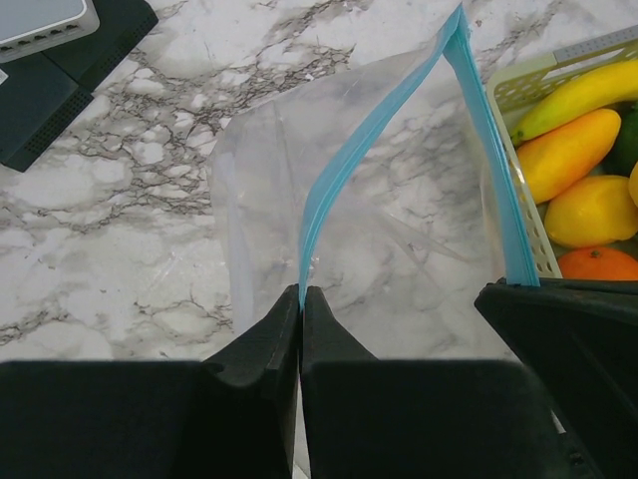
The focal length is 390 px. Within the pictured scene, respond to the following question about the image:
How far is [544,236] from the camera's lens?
11.82 inches

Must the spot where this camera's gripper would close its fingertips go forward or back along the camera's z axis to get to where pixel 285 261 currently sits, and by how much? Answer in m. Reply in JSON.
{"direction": "forward", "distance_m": 0.222}

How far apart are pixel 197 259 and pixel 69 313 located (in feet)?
0.428

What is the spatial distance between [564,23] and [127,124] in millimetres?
459

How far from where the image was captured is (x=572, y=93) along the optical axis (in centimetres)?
32.7

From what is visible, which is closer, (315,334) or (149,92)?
(315,334)

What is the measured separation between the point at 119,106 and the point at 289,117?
0.168 meters

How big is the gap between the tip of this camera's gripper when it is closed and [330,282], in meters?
0.227

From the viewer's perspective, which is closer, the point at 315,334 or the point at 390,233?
the point at 315,334

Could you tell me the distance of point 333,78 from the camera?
0.389 metres

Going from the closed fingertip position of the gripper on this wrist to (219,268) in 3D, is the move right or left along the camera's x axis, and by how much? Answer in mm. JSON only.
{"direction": "left", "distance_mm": 91}

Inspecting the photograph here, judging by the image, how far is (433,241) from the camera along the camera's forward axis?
1.251 ft

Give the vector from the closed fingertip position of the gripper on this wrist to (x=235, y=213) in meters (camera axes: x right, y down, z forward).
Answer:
(-0.076, -0.049, 0.225)

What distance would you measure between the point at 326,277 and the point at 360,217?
0.067 meters

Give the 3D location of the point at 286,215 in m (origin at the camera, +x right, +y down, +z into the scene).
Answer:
(-0.034, -0.028, 0.371)

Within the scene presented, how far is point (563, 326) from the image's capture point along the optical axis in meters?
0.126

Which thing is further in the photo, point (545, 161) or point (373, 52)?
point (373, 52)

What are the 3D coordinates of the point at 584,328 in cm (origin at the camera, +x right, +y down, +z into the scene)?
(8.1, 2.6, 12.0)

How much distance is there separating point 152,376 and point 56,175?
42.6cm

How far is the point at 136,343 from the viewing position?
0.365 metres

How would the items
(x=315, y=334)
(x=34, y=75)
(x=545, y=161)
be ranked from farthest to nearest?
(x=34, y=75) → (x=545, y=161) → (x=315, y=334)

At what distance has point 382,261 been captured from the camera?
1.241 feet

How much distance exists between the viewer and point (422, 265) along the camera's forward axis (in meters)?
0.379

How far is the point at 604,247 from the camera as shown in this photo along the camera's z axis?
332mm

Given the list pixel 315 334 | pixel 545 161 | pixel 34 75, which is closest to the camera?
pixel 315 334

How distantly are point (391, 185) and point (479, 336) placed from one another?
0.558 feet

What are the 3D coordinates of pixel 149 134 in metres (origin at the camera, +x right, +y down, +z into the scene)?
(-0.170, -0.108, 0.380)
